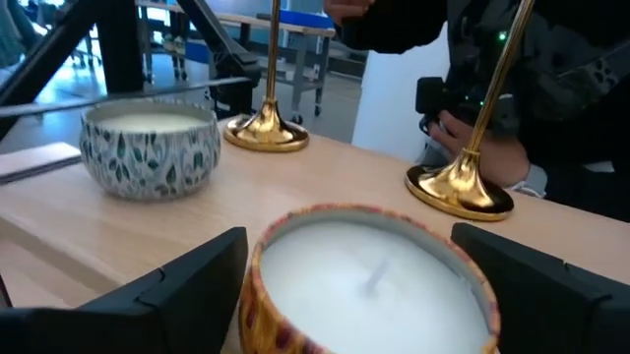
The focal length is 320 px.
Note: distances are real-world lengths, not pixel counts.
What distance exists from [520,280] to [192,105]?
170 millimetres

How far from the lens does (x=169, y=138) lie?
0.134 m

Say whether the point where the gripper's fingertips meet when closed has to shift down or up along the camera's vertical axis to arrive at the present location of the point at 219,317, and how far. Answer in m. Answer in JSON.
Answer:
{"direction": "down", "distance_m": 0.018}

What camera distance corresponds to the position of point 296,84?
3.511m

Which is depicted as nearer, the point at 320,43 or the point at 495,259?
the point at 495,259

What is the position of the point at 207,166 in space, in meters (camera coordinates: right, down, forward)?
(-0.053, -0.007, 0.153)

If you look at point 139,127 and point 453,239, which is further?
point 139,127

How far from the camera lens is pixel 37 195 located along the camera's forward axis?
0.139 m

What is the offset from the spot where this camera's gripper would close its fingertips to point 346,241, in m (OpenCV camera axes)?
(-0.002, -0.002, -0.018)

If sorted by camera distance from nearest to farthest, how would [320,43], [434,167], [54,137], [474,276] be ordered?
1. [474,276]
2. [434,167]
3. [54,137]
4. [320,43]

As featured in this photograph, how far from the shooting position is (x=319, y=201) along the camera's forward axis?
17.1 centimetres

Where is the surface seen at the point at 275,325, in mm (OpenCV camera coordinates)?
(-8, 28, 60)

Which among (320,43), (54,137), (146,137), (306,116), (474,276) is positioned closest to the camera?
(474,276)

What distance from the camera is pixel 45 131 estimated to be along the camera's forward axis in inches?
95.52

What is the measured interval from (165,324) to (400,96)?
2448 mm

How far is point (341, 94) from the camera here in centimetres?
395.2

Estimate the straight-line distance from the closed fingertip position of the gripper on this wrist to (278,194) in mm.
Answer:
70

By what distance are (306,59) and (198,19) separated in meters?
3.251

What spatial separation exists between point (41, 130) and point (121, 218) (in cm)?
310.7

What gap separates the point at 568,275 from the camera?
0.067 metres

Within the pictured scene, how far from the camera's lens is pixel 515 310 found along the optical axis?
7.7 centimetres

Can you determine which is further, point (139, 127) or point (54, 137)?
point (54, 137)

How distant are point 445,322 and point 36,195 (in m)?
0.169

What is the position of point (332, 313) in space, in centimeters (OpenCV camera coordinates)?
(0.3, 3.0, 7.1)

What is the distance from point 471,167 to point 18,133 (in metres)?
3.156

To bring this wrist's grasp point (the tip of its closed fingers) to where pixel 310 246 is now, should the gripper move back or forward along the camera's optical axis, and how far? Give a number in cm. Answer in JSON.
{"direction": "back", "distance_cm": 2.2}

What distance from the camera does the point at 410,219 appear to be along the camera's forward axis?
9.6cm
